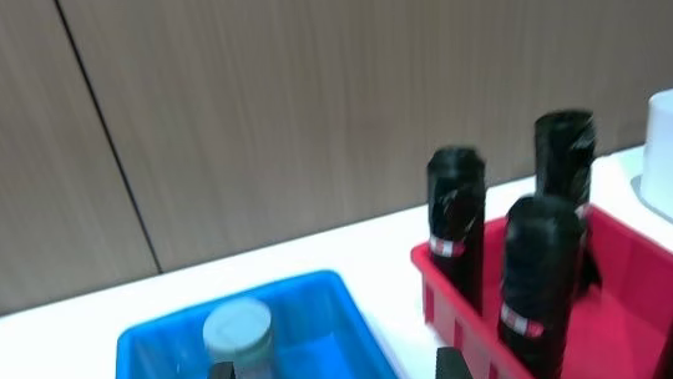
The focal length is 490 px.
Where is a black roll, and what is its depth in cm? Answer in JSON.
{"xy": [456, 167], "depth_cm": 34.0}
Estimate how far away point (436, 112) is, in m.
0.544
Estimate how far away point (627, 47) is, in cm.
57.3
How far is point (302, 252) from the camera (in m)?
0.546
